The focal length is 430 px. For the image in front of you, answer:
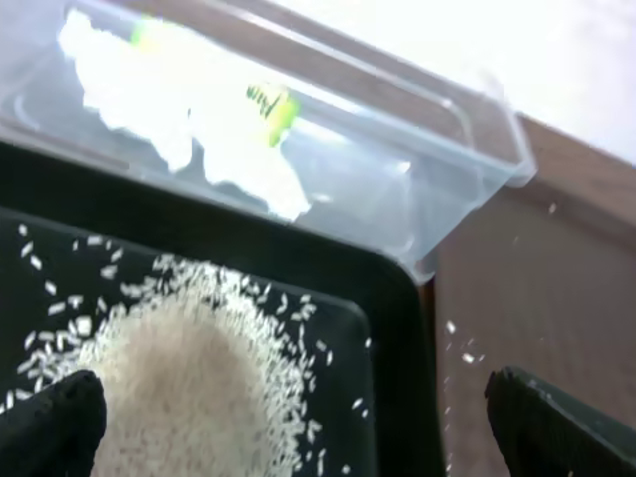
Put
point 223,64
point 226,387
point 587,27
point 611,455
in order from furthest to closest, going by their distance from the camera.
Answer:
point 587,27, point 223,64, point 226,387, point 611,455

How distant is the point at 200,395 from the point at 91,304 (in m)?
0.07

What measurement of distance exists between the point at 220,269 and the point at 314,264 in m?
0.05

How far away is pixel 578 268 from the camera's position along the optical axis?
0.39 metres

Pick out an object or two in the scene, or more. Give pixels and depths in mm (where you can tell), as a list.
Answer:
- green-and-yellow wrapper (270,107): 311 mm
- clear tub (466,145)
- black tray (399,347): 241 mm

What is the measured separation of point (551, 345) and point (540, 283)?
2.37 inches

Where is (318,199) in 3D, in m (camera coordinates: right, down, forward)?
(-0.001, -0.027, 0.302)

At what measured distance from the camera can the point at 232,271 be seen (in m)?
0.25

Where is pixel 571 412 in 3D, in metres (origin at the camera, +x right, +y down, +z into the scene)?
(0.042, 0.029, 0.074)

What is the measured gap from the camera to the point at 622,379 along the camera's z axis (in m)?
0.32

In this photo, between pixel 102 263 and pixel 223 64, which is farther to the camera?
pixel 223 64

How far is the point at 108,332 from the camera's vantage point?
0.654ft

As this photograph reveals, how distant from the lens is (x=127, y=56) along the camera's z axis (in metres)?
0.26

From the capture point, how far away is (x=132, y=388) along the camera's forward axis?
188mm

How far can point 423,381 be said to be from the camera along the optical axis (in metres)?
0.22

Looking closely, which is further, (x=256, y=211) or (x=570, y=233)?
(x=570, y=233)

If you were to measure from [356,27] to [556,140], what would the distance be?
0.29 metres

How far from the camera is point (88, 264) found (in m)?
0.22
